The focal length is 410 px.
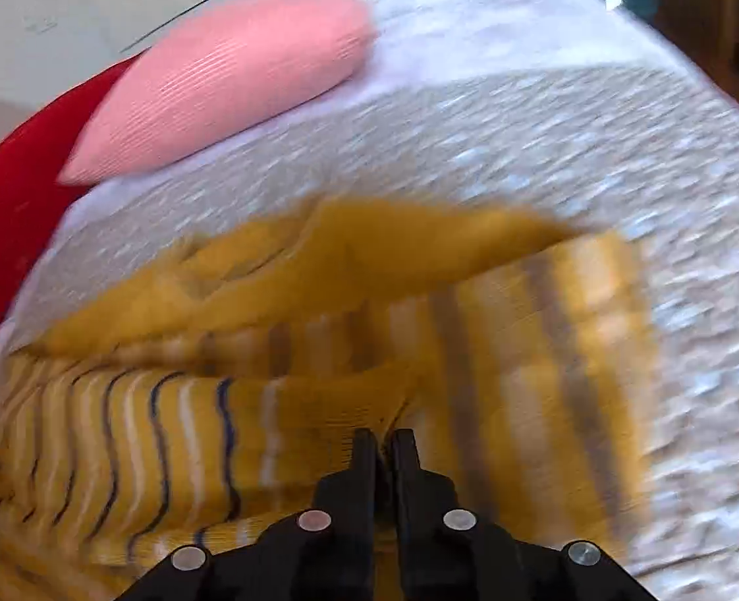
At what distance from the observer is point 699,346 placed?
0.181m

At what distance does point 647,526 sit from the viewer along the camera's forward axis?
0.452ft

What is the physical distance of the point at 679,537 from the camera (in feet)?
0.417

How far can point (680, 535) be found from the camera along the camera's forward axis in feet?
0.417

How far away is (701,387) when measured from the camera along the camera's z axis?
0.167 metres

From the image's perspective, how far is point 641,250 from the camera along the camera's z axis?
234 mm

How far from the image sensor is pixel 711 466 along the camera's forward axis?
13.9 cm
